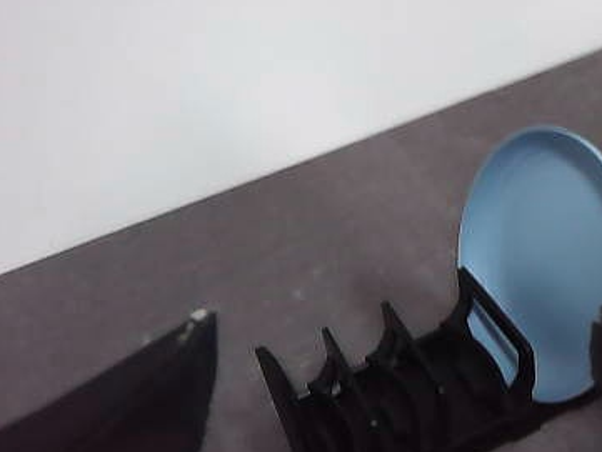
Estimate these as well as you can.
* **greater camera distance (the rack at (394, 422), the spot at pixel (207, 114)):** The spot at pixel (207, 114).
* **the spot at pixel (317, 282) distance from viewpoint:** 74.2 cm.
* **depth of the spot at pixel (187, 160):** 88.5 cm.
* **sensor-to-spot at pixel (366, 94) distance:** 90.5 cm.
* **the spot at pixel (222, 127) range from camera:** 87.6 cm.
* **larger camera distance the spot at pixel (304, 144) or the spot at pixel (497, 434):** The spot at pixel (304, 144).
